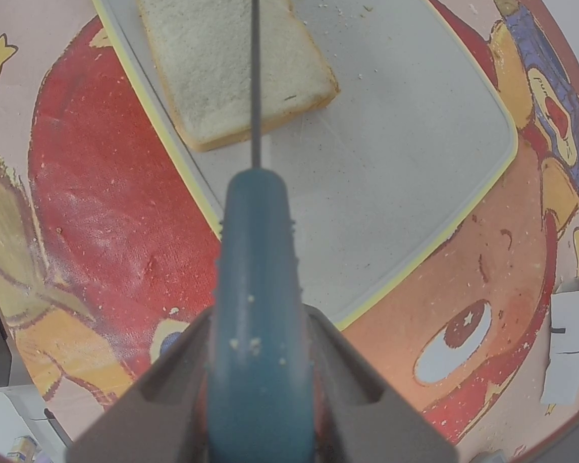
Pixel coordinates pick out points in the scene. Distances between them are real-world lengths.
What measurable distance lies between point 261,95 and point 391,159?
0.231 ft

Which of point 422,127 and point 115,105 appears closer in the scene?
point 115,105

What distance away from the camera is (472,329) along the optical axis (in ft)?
0.459

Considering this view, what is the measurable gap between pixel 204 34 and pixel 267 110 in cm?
4.8

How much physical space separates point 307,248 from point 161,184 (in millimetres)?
69

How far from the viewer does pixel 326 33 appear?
114 mm

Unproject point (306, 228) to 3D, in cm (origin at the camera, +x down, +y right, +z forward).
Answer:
(-0.1, 0.7, 11.4)

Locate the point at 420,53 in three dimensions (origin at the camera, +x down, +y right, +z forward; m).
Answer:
(-0.102, 0.083, 0.126)

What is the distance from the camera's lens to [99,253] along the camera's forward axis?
3.92 inches

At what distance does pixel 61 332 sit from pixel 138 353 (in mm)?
40

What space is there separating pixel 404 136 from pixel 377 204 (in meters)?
0.039

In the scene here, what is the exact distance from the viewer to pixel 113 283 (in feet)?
0.332

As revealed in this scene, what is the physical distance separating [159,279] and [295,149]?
82 millimetres

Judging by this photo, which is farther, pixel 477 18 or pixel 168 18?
pixel 477 18

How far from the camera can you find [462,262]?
0.135 m

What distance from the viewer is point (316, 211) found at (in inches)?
4.52

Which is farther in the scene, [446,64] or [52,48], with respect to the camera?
[446,64]

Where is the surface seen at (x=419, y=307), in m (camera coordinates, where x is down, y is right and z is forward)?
(0.040, 0.066, 0.129)

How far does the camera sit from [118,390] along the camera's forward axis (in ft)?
0.338

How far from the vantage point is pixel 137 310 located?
0.341ft

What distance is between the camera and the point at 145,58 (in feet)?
0.316
